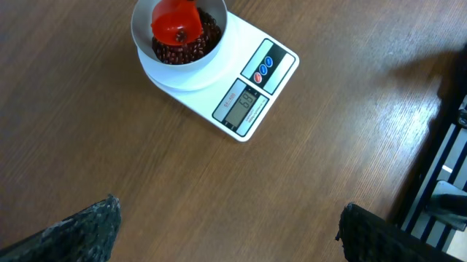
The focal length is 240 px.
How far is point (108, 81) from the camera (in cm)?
37.4
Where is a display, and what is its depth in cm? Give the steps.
Location: (245, 102)
Edges: (231, 123), (251, 93)
Span in pixels = √((251 - 231)² + (123 - 93)²) = 36 px
True span ≈ 5.1 cm
Depth = focal length · true span / span in pixels = 240 · 5.1 / 36 = 34.0 cm
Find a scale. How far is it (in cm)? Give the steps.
Location: (229, 90)
Edges: (186, 105), (243, 20)
Span in pixels = √((243 - 186)² + (105 - 20)²) = 102 px
True span ≈ 15.2 cm
Depth = focal length · true span / span in pixels = 240 · 15.2 / 102 = 35.8 cm
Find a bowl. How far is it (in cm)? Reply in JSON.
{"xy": [141, 11], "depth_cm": 30.3}
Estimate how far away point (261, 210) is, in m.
0.332
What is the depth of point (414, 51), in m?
0.356
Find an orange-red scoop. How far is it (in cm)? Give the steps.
Location: (177, 28)
Edges: (152, 22), (201, 22)
Span in pixels = 201 - 152 = 49 px
True span ≈ 5.9 cm
Depth = focal length · true span / span in pixels = 240 · 5.9 / 49 = 28.9 cm
